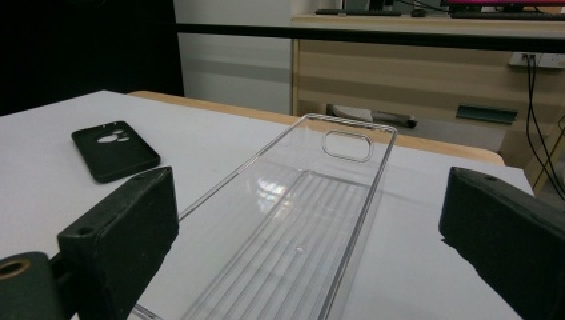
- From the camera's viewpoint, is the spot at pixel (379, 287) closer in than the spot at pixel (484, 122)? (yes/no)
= yes
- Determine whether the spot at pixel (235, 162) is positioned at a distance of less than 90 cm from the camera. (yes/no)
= yes
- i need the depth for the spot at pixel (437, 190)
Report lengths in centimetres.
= 32.2
